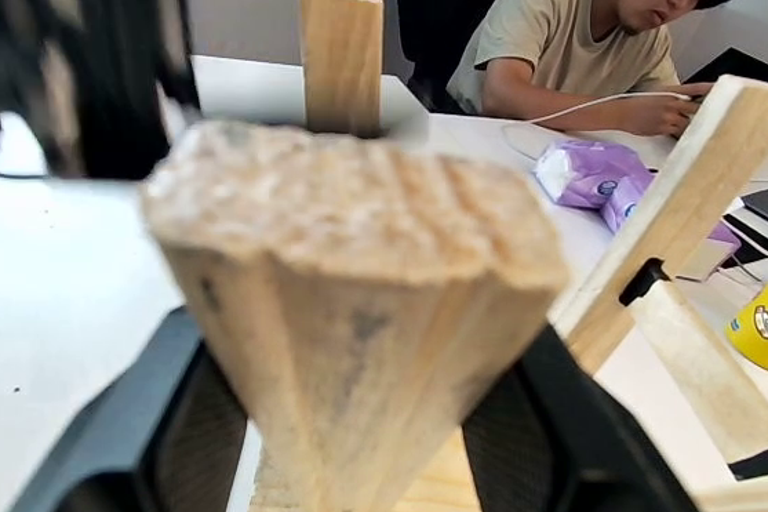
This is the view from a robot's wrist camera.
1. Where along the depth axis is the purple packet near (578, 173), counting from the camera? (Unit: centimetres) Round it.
Approximately 56 cm.
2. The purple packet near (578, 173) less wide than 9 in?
Yes.
